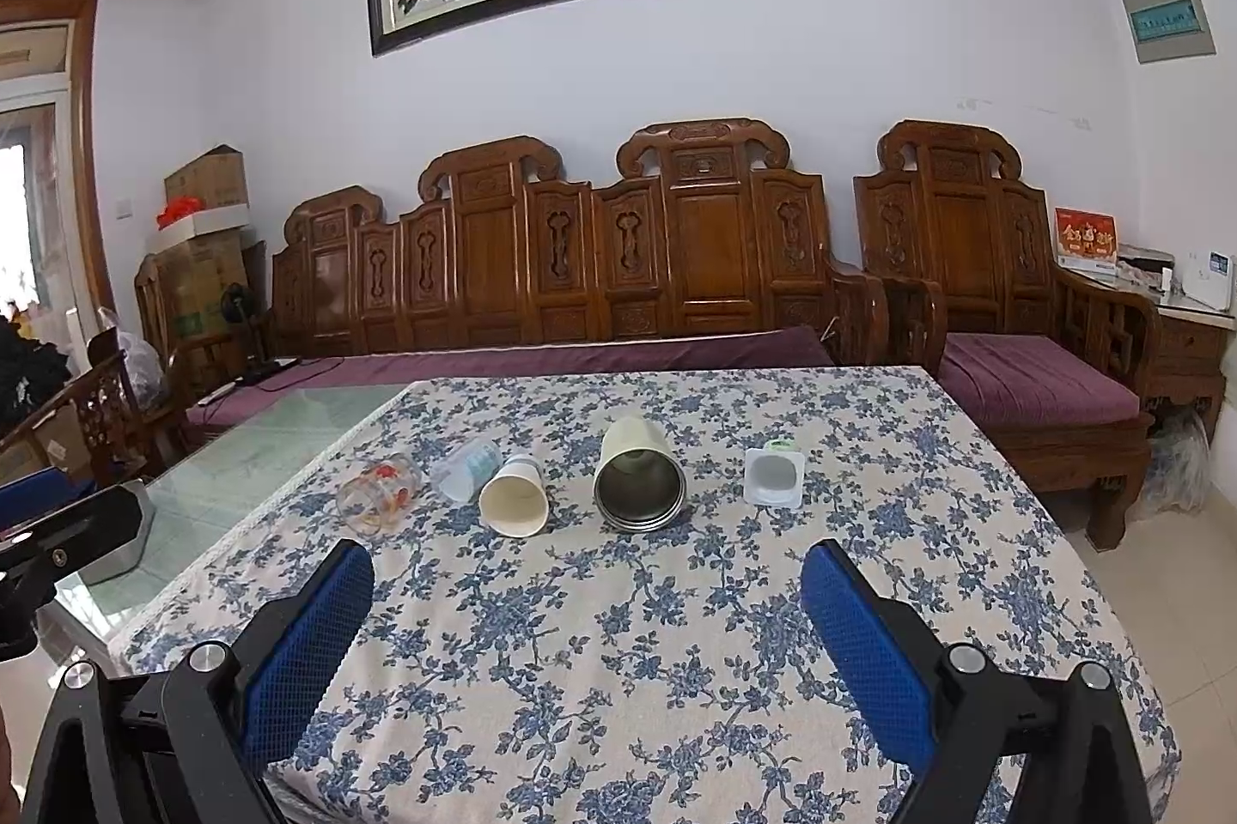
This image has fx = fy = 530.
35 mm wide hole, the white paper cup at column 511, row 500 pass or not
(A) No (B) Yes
A
